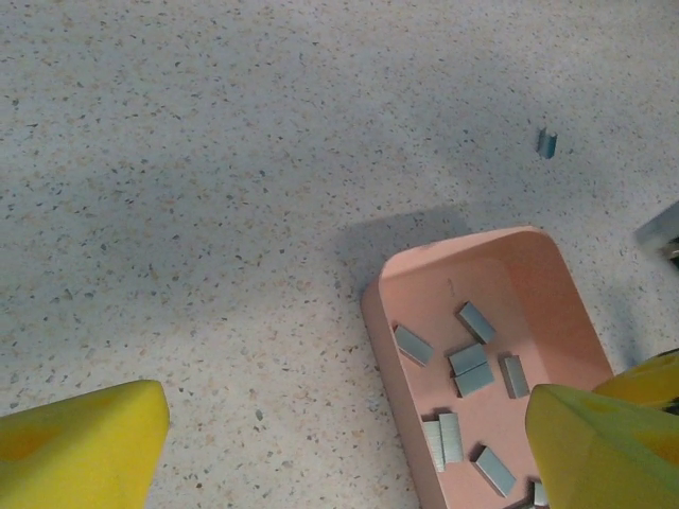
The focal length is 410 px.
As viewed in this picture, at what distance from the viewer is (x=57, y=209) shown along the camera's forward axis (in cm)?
21.5

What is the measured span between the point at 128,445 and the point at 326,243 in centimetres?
18.7

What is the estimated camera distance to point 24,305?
197 mm

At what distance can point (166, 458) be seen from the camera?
195mm

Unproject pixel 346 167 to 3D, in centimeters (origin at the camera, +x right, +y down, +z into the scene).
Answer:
(0.5, -5.9, 28.0)

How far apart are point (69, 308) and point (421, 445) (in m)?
0.189

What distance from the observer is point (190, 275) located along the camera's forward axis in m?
0.226

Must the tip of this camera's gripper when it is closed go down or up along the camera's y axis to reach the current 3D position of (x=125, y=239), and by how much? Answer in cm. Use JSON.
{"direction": "up", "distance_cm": 4.2}

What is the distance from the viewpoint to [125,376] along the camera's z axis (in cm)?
20.1

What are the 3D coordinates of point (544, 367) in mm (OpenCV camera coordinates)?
(138, 77, 277)

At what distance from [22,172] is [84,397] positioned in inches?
7.54

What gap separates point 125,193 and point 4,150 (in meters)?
0.063

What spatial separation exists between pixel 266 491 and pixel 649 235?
19.9 centimetres

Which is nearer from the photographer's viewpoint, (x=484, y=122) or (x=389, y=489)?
(x=389, y=489)

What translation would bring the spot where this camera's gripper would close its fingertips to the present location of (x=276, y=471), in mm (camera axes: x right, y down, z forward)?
(-33, 76, 115)

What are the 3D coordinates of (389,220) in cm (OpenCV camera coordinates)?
(3.4, -2.3, 27.8)

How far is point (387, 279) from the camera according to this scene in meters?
0.258

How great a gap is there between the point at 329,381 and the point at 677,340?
11.51 inches

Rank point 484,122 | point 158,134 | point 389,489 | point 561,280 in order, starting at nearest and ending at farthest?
point 389,489 < point 158,134 < point 561,280 < point 484,122

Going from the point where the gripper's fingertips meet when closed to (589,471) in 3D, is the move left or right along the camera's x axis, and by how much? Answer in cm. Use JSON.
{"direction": "right", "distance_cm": 4.2}

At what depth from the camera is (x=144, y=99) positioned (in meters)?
0.250

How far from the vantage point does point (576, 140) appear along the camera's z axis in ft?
1.208

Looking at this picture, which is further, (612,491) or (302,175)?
(302,175)

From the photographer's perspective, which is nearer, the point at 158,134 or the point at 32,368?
the point at 32,368

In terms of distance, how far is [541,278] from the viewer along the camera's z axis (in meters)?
0.279

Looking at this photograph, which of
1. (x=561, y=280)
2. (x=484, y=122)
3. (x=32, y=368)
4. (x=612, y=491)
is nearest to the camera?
(x=612, y=491)

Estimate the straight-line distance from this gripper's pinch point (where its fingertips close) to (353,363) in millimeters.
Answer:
149
